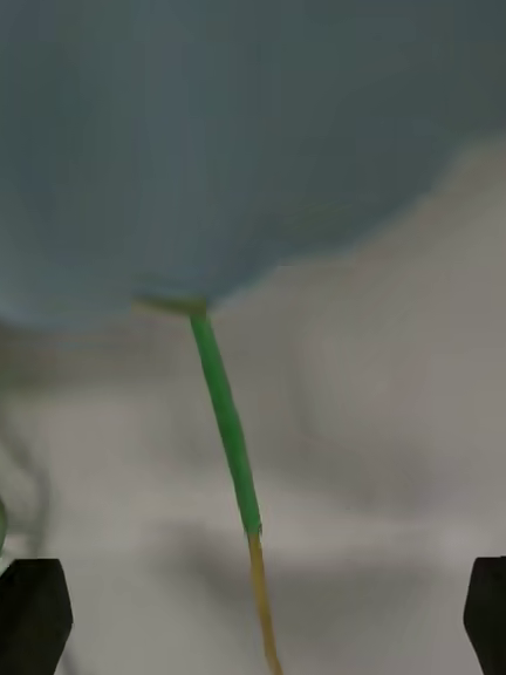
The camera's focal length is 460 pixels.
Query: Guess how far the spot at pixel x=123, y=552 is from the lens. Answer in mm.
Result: 139 mm or so.
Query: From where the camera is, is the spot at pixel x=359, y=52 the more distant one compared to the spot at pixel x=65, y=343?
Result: No
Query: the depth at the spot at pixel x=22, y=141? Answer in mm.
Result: Estimated at 110 mm.
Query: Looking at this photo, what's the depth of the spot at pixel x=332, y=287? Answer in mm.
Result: I'd estimate 105 mm.
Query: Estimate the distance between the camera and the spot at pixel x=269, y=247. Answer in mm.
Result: It's about 105 mm away.
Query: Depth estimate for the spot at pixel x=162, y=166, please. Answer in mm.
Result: It's roughly 105 mm from the lens.
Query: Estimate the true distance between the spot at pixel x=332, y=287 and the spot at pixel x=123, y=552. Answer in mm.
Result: About 102 mm.
